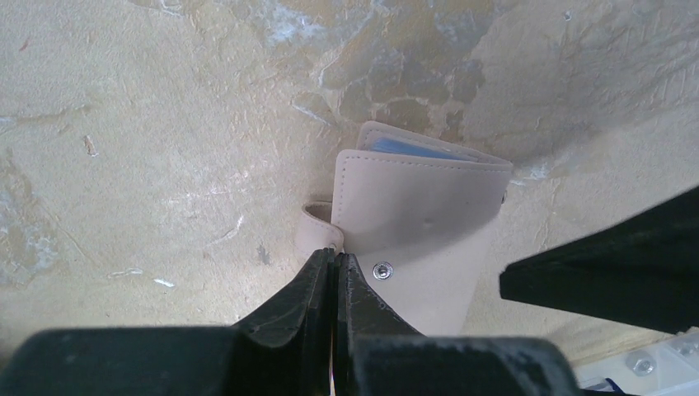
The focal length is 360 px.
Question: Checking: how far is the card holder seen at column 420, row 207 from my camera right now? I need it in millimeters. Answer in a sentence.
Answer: The distance from the camera to the card holder seen at column 420, row 207 is 157 millimeters.

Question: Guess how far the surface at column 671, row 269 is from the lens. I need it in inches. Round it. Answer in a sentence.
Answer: The estimated depth of the surface at column 671, row 269 from the camera is 4 inches.

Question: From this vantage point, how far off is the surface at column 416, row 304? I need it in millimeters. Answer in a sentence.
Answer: The camera sees the surface at column 416, row 304 at a depth of 173 millimeters.

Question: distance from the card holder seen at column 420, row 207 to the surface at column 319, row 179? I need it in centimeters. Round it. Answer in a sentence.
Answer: Measured point to point, the card holder seen at column 420, row 207 and the surface at column 319, row 179 are 5 centimeters apart.

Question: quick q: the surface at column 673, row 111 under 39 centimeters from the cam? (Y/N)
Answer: Y.

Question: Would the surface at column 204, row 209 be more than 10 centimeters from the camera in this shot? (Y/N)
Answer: Y.

